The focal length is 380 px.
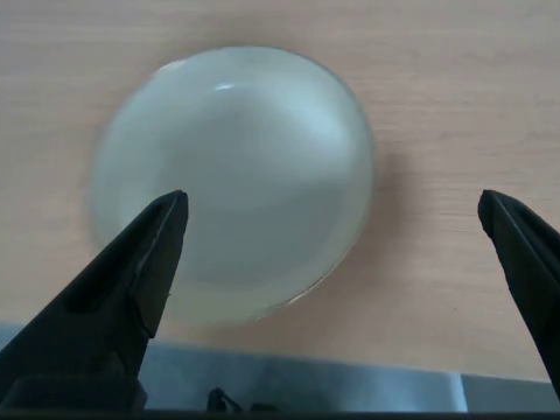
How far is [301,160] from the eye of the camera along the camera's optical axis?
0.24 meters

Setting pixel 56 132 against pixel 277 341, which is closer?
pixel 277 341

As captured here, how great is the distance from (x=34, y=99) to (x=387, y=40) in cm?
27.1

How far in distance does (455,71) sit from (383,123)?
0.06 metres

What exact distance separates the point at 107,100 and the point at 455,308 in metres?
0.28

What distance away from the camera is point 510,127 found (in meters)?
0.22

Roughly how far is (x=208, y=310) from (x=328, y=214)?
8.6cm

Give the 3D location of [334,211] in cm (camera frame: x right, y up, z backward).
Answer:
(3.1, -0.1, -21.6)

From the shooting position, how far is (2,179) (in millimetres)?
291

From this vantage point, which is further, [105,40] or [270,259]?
[105,40]

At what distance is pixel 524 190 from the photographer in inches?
8.09

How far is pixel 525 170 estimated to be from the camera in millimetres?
209

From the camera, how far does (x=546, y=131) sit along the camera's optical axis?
21.4cm

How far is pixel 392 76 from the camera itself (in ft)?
0.81

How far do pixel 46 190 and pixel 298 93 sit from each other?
0.19 metres

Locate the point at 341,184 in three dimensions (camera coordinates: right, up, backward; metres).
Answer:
(0.036, 0.015, -0.219)

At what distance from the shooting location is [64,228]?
263mm

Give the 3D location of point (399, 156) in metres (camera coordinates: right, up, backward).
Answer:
(0.073, 0.033, -0.229)

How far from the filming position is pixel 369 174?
211 millimetres

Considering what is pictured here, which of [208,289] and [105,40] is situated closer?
[208,289]

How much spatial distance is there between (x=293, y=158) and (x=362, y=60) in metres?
0.09
